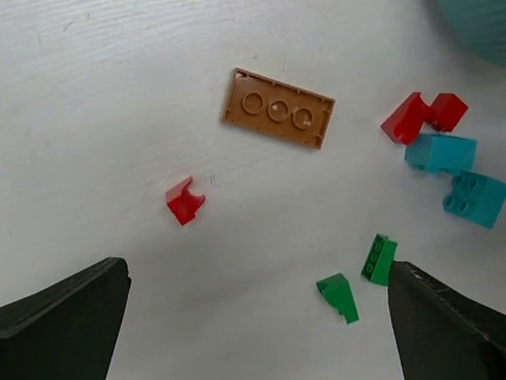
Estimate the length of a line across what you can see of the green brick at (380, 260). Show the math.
True span: about 3.1 cm
Endpoints: (372, 282), (389, 240)
Apparent span = sqrt((389 - 372)^2 + (282 - 240)^2) = 45 px
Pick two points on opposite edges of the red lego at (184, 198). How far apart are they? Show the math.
True span: about 2.0 cm
Endpoints: (177, 186), (195, 215)
Apparent span = sqrt((195 - 177)^2 + (215 - 186)^2) = 34 px
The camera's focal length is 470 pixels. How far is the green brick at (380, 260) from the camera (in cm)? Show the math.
Distance = focal length * true span / apparent span = 470 * 3.1 / 45 = 32.4 cm
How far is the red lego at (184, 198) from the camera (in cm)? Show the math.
Distance = focal length * true span / apparent span = 470 * 2.0 / 34 = 27.6 cm
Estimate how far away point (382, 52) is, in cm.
29.8
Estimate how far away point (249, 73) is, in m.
0.27
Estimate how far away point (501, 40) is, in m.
0.25
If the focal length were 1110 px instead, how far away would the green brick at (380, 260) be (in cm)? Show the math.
Distance = focal length * true span / apparent span = 1110 * 3.1 / 45 = 76.5 cm
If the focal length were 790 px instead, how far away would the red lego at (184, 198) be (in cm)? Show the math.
Distance = focal length * true span / apparent span = 790 * 2.0 / 34 = 46.5 cm
